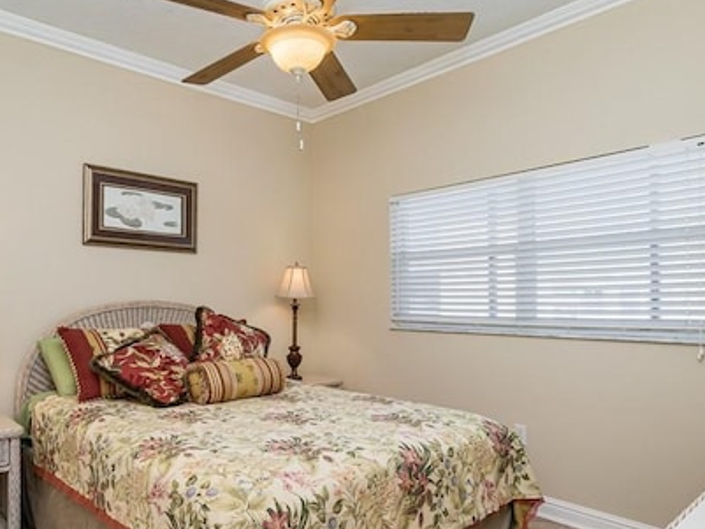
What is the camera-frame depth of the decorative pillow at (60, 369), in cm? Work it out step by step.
Edge pixels: (47, 335), (73, 396)
Real span across the view ≈ 36.0 cm
Span in pixels = sqrt((73 - 47)^2 + (396 - 335)^2) = 66 px
Focal length ≈ 530 px
Depth = focal length * real span / span in pixels = 530 * 36.0 / 66 = 289.1 cm
